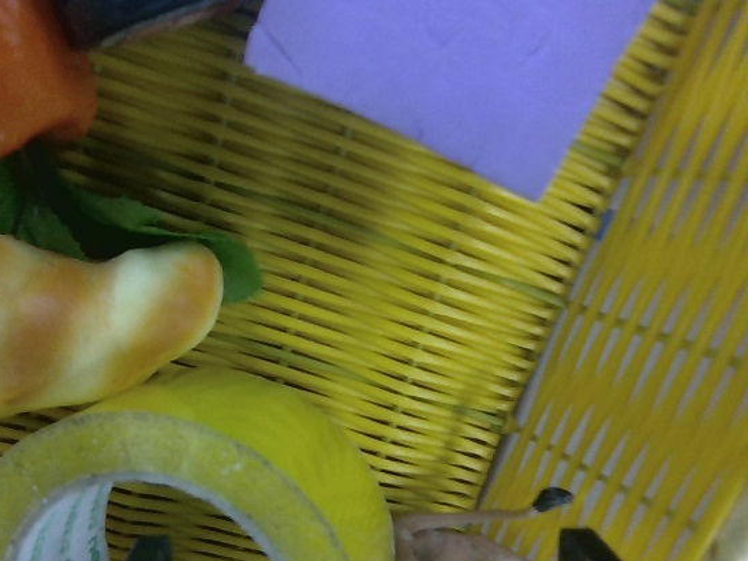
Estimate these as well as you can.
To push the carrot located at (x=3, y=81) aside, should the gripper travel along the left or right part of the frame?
left
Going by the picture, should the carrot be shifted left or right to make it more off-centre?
left
